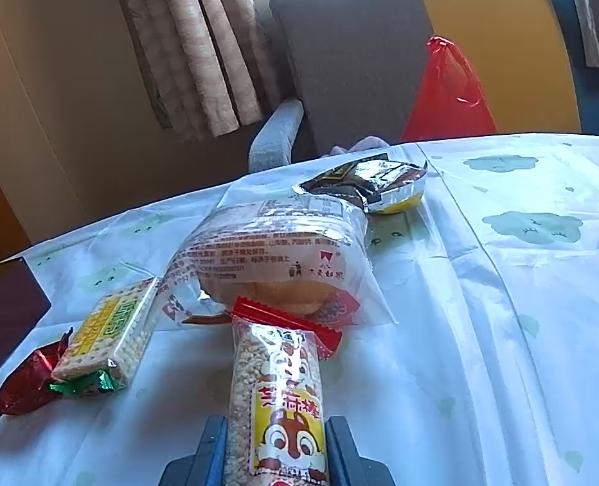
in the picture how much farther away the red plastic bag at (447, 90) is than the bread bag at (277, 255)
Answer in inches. 16.0
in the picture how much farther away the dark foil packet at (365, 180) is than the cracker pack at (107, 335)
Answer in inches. 2.8
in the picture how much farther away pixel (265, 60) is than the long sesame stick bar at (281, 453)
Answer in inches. 38.1
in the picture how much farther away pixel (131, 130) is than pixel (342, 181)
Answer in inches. 41.7
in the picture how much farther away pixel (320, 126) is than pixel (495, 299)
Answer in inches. 32.4
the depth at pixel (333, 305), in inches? 6.7
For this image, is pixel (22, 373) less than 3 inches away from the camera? no
